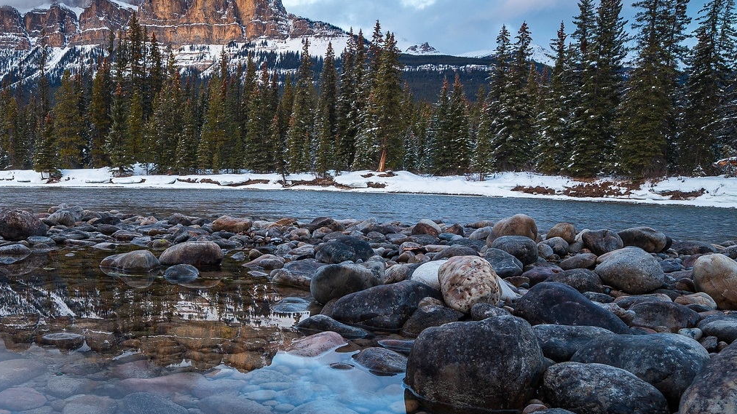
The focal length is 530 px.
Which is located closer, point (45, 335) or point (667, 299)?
point (45, 335)

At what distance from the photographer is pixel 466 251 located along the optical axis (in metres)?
9.24

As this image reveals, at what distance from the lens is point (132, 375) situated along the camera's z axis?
388 centimetres

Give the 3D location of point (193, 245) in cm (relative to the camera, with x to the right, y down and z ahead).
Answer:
(-299, 65, 853)

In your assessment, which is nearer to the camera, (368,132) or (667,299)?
(667,299)

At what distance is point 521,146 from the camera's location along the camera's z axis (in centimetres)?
4798

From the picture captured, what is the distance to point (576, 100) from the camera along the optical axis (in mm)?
41283

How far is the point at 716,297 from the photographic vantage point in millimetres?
7423

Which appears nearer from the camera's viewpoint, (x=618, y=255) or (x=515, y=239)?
(x=618, y=255)

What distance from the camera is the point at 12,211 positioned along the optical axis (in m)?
10.6

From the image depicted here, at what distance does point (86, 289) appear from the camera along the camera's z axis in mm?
6510

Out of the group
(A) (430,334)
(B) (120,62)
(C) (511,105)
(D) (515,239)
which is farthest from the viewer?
(B) (120,62)

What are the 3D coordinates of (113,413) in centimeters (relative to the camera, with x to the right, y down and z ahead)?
(-171, 139, 321)

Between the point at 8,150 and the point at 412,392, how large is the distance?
6938cm

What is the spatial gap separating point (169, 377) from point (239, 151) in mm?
56147

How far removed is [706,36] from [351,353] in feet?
152

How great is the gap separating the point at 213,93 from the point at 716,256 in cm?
5131

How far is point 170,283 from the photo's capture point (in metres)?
7.34

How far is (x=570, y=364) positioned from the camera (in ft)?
13.7

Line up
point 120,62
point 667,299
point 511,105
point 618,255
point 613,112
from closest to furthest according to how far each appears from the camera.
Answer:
point 667,299 < point 618,255 < point 613,112 < point 511,105 < point 120,62

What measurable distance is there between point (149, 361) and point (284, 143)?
172 ft

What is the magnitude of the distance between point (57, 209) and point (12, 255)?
29.6 feet

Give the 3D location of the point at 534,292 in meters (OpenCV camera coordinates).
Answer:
(1.58, 0.89, 6.04)
